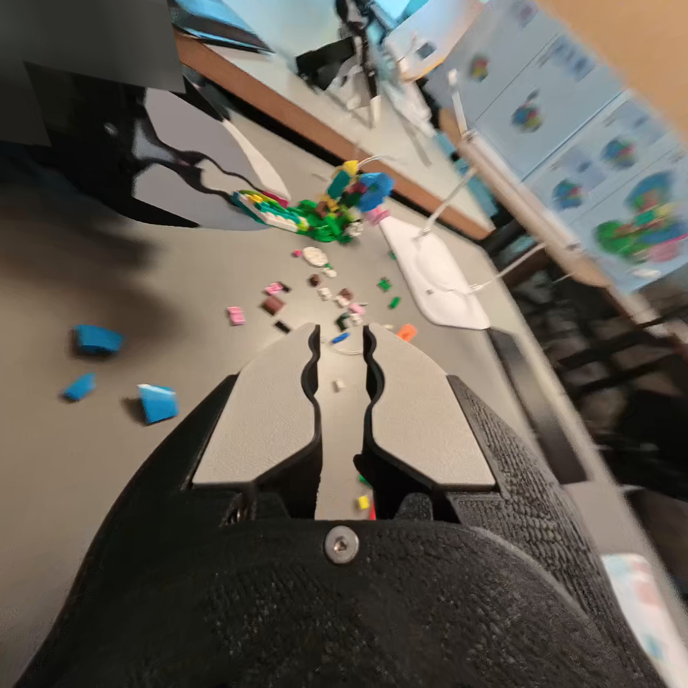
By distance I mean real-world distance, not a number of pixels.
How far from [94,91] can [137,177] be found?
41 millimetres

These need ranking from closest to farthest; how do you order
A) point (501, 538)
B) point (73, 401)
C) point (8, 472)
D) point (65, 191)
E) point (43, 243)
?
1. point (501, 538)
2. point (8, 472)
3. point (73, 401)
4. point (43, 243)
5. point (65, 191)

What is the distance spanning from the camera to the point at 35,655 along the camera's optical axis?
117 millimetres

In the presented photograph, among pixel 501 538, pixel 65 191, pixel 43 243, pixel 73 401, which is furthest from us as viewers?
pixel 65 191

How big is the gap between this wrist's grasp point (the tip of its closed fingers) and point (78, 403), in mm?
157

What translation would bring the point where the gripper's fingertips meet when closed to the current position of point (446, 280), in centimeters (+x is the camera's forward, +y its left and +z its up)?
(34.8, -17.6, 10.0)

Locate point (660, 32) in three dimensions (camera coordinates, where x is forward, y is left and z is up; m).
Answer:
(0.299, -0.328, 0.322)

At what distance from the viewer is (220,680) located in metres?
0.037

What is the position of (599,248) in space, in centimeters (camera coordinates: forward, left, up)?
(35.2, -31.2, 11.7)

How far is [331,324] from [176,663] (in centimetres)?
27.4

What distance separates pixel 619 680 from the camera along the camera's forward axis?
0.038 m

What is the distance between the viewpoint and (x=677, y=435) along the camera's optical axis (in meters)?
1.150

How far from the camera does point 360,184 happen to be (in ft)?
1.095

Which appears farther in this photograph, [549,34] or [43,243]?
[549,34]

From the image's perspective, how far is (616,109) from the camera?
1.055 ft

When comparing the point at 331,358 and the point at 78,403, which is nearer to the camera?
the point at 78,403

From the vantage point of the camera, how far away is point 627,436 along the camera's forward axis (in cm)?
126.7

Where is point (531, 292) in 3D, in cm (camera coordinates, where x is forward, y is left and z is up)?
(270.7, -175.9, 48.2)

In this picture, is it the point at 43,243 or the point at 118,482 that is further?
the point at 43,243

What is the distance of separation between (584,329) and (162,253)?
2.180 meters

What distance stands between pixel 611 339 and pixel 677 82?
5.028 feet

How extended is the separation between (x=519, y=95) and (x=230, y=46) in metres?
0.396

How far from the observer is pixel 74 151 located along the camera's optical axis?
17.0 cm

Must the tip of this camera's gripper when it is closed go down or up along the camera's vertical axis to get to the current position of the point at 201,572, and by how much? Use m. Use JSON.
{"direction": "down", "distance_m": 0.045}

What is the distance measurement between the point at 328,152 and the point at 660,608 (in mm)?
762

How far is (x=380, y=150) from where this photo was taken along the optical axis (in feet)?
1.775

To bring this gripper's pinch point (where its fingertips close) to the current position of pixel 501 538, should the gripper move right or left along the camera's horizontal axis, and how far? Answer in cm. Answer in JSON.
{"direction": "right", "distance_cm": 3.0}
